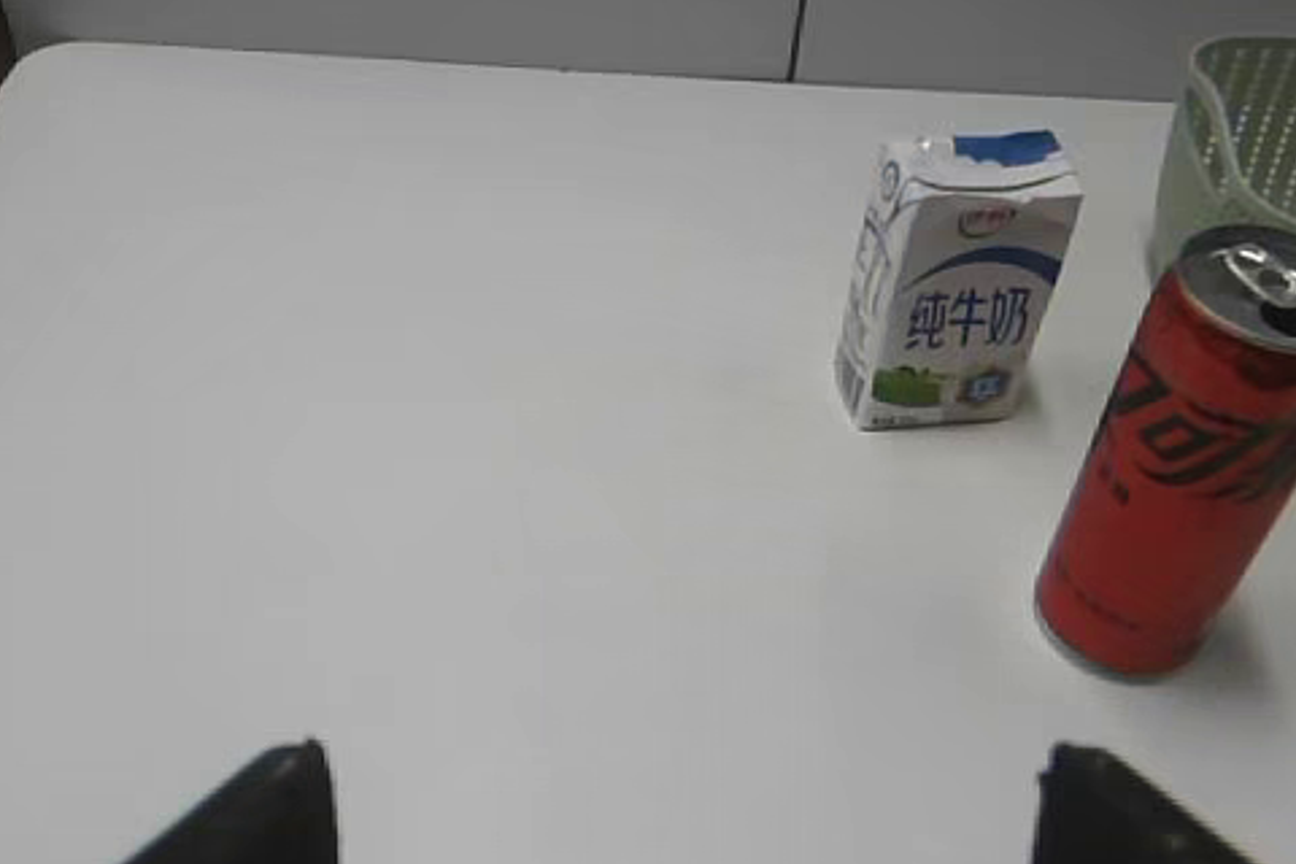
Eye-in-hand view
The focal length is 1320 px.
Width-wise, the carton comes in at 0.069 m.
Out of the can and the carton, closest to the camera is the can.
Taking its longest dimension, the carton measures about 0.107 m.
